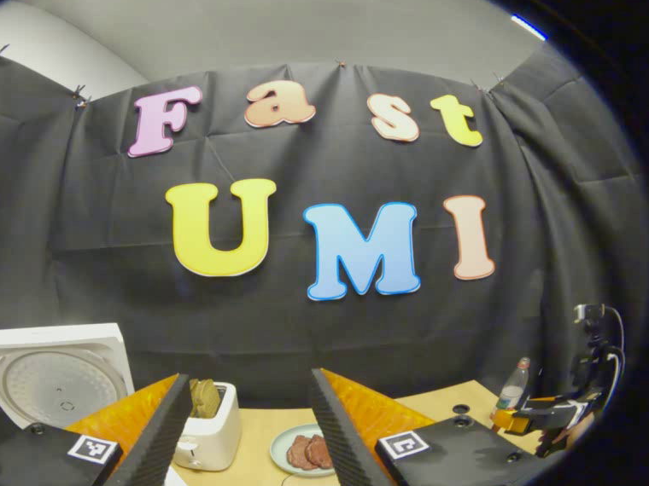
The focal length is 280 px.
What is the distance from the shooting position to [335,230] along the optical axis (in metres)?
0.733

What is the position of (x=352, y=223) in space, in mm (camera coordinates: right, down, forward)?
(77, -59, 742)

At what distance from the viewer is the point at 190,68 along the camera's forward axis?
5.017 feet

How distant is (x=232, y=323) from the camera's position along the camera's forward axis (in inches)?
26.78

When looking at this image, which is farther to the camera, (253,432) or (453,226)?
(453,226)

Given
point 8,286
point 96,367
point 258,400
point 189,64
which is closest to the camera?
point 96,367

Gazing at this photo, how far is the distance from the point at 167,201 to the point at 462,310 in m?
0.950

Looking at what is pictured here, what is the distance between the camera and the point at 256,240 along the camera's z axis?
69.8cm

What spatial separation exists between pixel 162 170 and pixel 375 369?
0.924m

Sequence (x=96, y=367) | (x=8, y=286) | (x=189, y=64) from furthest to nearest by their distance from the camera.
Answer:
(x=189, y=64) > (x=8, y=286) > (x=96, y=367)

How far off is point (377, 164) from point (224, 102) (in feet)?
1.685

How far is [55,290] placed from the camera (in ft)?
1.737

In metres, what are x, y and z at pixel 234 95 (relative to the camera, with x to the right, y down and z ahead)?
(-0.243, -0.543, 0.720)

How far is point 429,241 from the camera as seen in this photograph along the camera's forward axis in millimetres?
770

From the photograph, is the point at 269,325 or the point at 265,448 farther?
the point at 269,325

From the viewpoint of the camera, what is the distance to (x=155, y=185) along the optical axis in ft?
2.156

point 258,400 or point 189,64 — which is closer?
point 258,400

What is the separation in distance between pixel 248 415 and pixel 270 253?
538mm

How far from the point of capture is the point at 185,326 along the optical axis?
0.654 metres

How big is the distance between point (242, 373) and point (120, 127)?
39.01 inches

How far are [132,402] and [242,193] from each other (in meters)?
0.673

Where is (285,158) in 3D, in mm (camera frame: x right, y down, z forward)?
(-96, -269, 726)

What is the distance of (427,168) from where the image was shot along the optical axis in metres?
0.788
